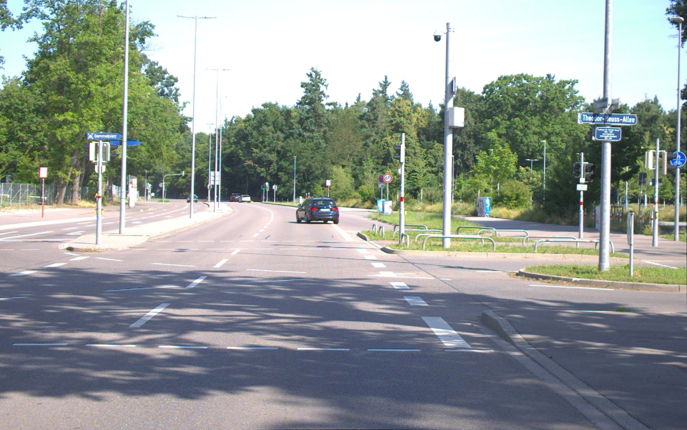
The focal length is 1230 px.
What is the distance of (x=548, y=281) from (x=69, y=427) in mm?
15516

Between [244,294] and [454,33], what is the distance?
16426mm

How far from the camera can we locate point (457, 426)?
8058 mm

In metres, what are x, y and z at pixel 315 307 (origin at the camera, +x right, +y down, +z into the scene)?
(-0.35, 1.30, 16.51)

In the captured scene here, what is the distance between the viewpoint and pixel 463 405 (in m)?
8.98

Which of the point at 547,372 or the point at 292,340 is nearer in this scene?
the point at 547,372

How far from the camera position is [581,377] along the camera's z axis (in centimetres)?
1039

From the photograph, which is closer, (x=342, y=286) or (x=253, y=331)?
(x=253, y=331)

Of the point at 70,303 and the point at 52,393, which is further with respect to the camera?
the point at 70,303

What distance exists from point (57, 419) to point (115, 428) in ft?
1.88

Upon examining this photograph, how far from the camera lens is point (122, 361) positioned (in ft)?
36.0

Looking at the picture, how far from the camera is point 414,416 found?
8450 mm

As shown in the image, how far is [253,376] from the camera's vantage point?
1016 cm

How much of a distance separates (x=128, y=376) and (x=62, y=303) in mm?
6938

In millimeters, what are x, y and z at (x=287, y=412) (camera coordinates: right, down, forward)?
(-378, 1402, 8589)

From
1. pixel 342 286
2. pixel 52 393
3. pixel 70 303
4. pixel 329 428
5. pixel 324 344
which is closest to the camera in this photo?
pixel 329 428

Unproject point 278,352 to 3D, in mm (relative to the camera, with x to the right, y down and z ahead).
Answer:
(-603, 1361, 11885)

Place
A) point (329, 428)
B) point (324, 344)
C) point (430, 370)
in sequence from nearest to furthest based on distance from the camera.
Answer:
point (329, 428), point (430, 370), point (324, 344)

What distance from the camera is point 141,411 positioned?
857cm

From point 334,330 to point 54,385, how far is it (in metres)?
4.76

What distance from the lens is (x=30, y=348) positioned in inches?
470

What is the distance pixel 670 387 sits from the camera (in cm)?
973

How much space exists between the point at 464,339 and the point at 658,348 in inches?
82.1
